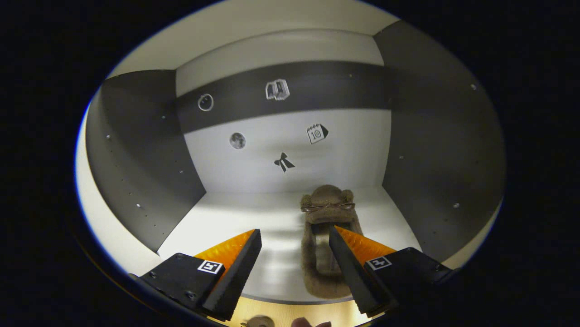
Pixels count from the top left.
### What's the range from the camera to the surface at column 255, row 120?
Roughly 0.287 meters.

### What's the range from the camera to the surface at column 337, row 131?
Roughly 0.285 meters.

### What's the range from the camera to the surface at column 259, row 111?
Roughly 0.278 meters.

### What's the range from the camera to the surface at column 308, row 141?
Roughly 0.302 meters.

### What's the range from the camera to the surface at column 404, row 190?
Roughly 0.212 meters.

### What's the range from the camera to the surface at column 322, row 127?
Roughly 0.285 meters.

